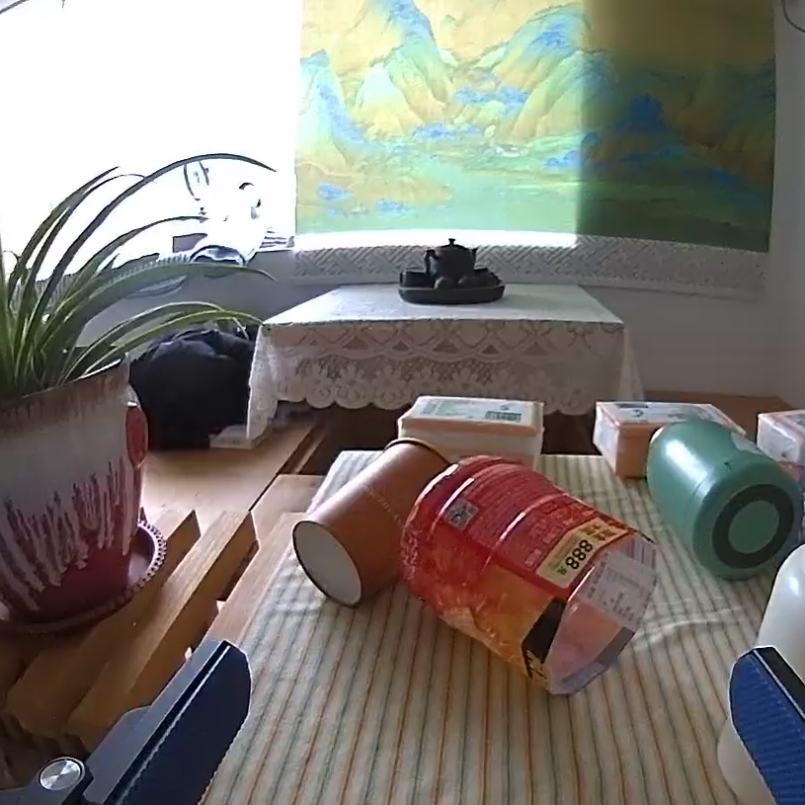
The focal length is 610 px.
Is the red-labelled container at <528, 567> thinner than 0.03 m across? nope
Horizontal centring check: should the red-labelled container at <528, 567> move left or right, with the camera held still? left
